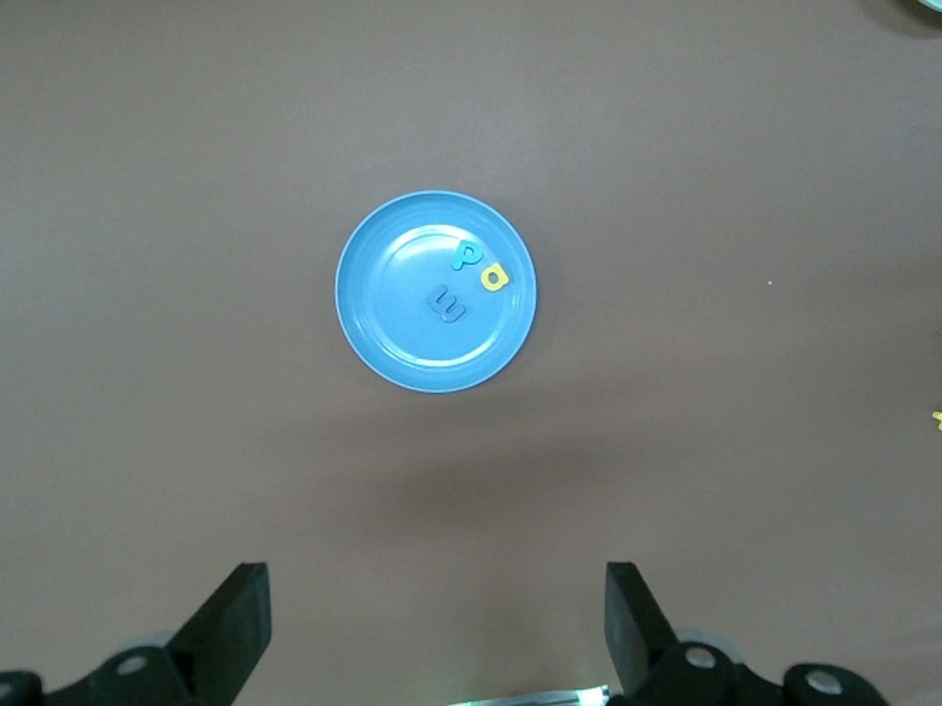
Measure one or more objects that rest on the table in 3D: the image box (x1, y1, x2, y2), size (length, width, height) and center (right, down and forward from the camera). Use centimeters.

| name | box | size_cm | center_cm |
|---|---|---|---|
| blue plate | [336, 191, 537, 393] | [19.3, 19.2, 2.0] | [-3.5, -6.0, 57.5] |

